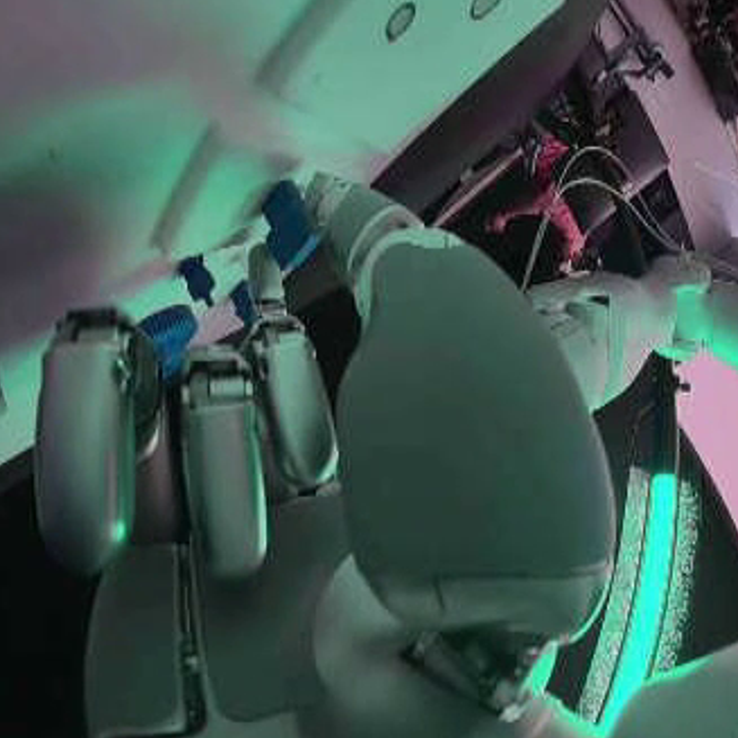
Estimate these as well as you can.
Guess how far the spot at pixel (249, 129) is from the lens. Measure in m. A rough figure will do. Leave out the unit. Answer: 0.08
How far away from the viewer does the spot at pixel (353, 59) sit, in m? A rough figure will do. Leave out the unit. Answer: 0.08
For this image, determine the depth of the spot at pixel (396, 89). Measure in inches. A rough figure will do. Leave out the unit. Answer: 4
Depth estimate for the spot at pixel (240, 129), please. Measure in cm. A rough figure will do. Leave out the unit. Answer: 8
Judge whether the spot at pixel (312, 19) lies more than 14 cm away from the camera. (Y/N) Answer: N.
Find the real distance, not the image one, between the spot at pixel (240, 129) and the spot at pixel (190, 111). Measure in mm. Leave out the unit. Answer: 18
